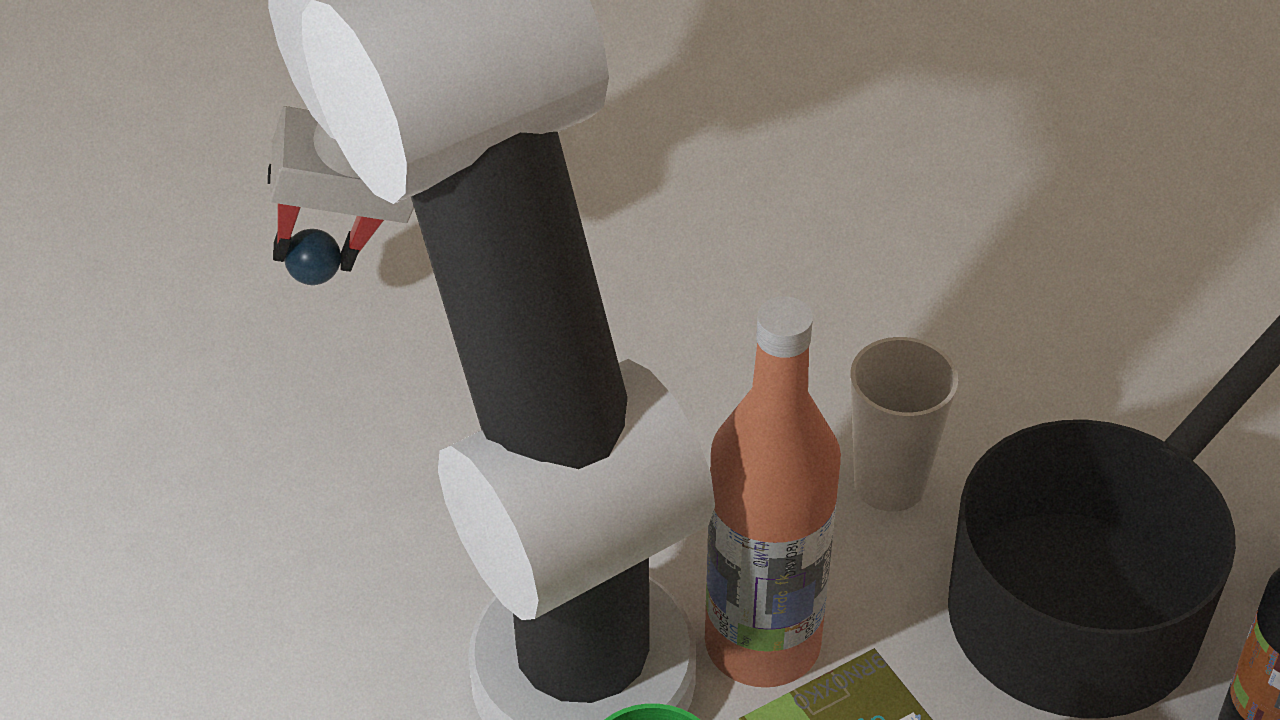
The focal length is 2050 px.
Is the ball at (312, 257) nearer than 0.6 m to the camera or not? Answer: no
Please report the distance between the lens and the pot at (1097, 555). Roughly is fine. Answer: 1.4 m
Which is the more distant of pixel (147, 272) and pixel (93, 639)? Answer: pixel (147, 272)
How far away does the bottle at (772, 513) sit from the point where this was shot? Roughly is fine. Answer: 1.2 m
Could you estimate how far the cup at (894, 436) is from the camera? Roughly is fine. Answer: 1.3 m
